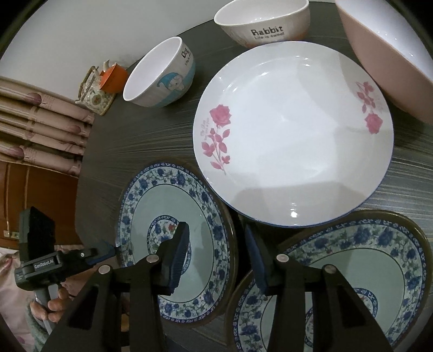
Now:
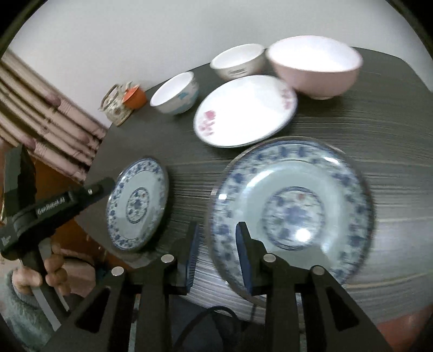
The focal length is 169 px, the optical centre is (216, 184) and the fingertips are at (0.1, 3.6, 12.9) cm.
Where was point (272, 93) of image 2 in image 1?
[338, 85]
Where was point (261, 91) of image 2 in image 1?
[317, 75]
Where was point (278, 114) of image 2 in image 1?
[356, 137]
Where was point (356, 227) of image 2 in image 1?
out of view
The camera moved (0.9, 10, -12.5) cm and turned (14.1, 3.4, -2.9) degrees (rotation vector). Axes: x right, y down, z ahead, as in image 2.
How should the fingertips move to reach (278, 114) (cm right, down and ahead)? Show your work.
In image 1: (356, 137)
Lens distortion: large, but it has little effect on this depth
With the camera's turn undone = (356, 137) rotated by (-14.1, -3.4, 2.9) degrees = (337, 187)
Disparity in y = 187 - 114 = 73 px
Pixels from centre = 187 - 184 = 3 px
Depth = (focal length * move down - pixels from centre * move ahead) / disparity = (169 * 10 - 3 * (-12.5)) / 73 = (1690 - (-37.5)) / 73 = 1727.5 / 73 = 23.7 cm
Right of the camera: about 9.7 cm
Down from the camera: about -11.0 cm
Offset = (right, down, depth) - fingertips = (9.7, -11.0, 23.7) - (0.1, 3.6, 12.9) = (9.6, -14.6, 10.8) cm
Between the fingers? no
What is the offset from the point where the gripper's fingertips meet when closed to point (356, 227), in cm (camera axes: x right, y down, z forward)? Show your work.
In image 1: out of view, so can't triangulate
Depth: about 12.9 cm
Right of the camera: about 14.9 cm
Down from the camera: about 4.5 cm
Offset = (right, down, depth) - fingertips = (14.9, 4.5, 12.9) - (0.1, 3.6, 12.9) = (14.8, 0.9, 0.0) cm
Between the fingers? no
